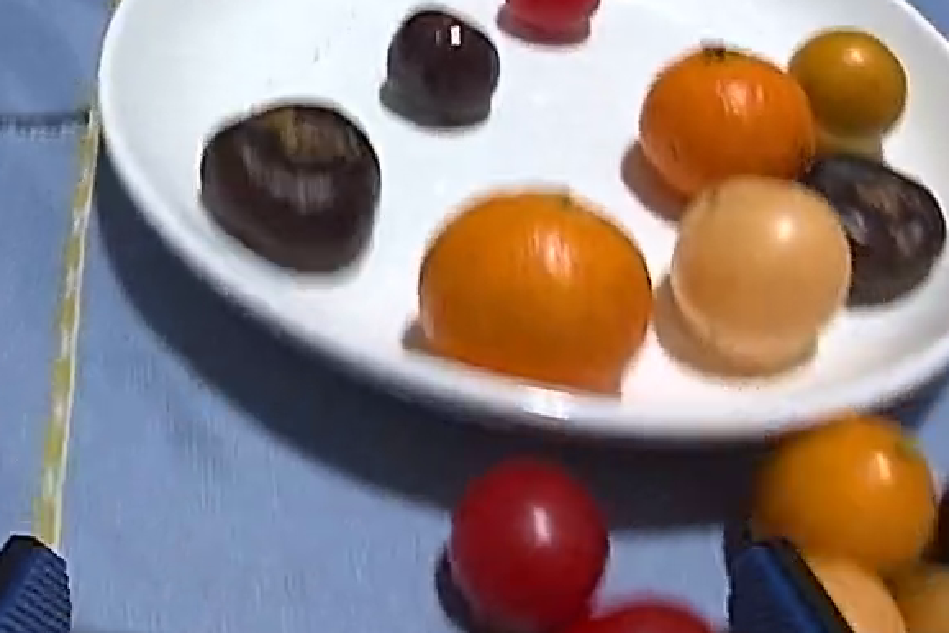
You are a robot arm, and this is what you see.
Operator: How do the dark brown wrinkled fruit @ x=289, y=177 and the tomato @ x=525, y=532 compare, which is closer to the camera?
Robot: That would be the tomato.
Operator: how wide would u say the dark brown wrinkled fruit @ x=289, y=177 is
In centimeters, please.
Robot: I'd estimate 4.2 cm.
